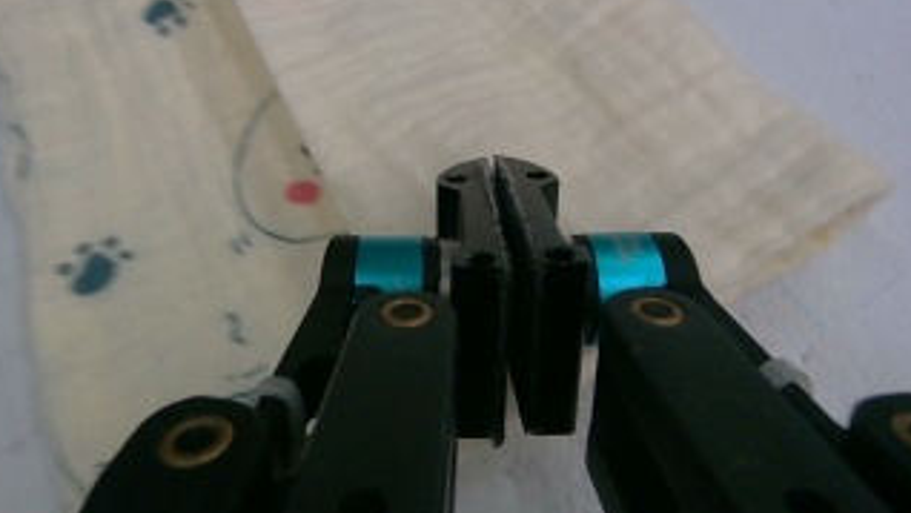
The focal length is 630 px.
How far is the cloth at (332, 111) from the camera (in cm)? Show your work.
Real size: about 18.2 cm
Opposite edges: (16, 176), (710, 34)
Size in the image = sqrt((710 - 16)^2 + (176 - 34)^2) = 708 px
Distance = focal length * real size / size in the image = 630 * 18.2 / 708 = 16.2 cm
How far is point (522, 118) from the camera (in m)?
0.15
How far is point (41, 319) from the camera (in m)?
0.14
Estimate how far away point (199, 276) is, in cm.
14.2
